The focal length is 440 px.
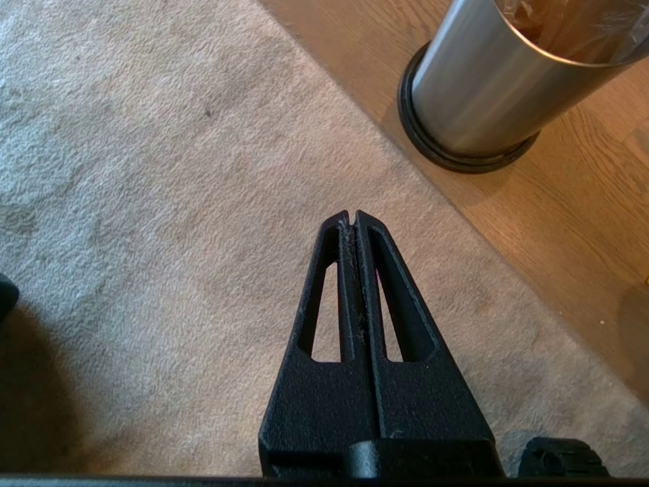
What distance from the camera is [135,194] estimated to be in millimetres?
668

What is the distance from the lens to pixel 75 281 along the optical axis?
2.131 ft

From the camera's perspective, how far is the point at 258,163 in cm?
68.0

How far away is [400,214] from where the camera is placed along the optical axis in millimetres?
676

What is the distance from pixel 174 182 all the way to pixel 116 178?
8.9 cm

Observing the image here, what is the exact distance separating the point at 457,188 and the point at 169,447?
1.880ft

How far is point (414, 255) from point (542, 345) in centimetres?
23.1

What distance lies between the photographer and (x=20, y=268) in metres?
0.651

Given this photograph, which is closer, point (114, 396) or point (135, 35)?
point (114, 396)

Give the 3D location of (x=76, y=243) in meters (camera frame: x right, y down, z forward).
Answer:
(-0.375, 0.001, 0.656)

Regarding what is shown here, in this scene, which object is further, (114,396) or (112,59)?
(112,59)

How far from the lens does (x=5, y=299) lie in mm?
604

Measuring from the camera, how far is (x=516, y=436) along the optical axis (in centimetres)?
63.9

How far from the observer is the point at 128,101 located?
2.251 feet

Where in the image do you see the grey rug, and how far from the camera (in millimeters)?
(118, 170), 672 millimeters

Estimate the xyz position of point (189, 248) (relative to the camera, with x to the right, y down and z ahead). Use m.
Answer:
(-0.203, 0.008, 0.660)

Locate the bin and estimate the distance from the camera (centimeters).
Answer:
(489, 82), 47.7 centimeters

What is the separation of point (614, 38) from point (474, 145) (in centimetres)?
20.6
